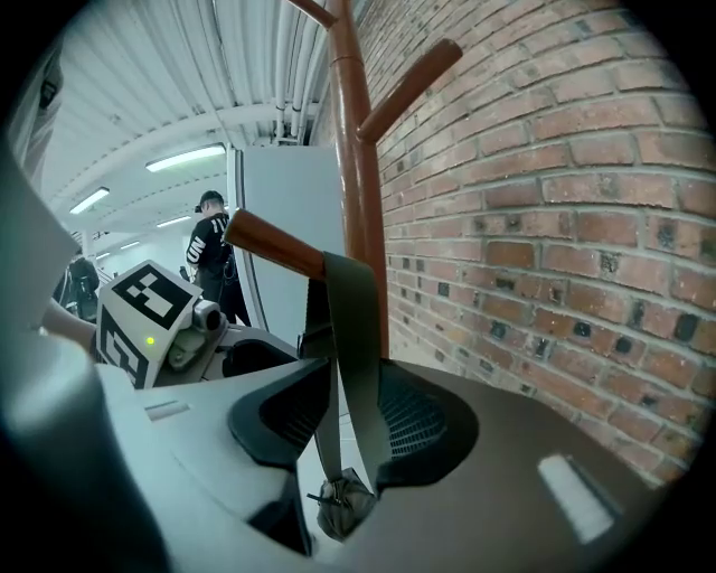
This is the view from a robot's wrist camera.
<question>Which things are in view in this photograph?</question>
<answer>Gripper, wooden stand with pegs, hanging strap, brick wall, people, ceiling lights, marker-covered device</answer>
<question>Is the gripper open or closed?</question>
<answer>The gripper appears to be partly open, with a gap between its two fingers.</answer>
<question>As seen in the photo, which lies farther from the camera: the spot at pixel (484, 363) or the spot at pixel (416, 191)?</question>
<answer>The spot at pixel (416, 191).</answer>
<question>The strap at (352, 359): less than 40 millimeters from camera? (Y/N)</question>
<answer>N.</answer>
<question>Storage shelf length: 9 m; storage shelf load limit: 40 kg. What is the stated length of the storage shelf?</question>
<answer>9 m</answer>
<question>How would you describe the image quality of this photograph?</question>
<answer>Wide-angle fisheye distortion with dark corners</answer>
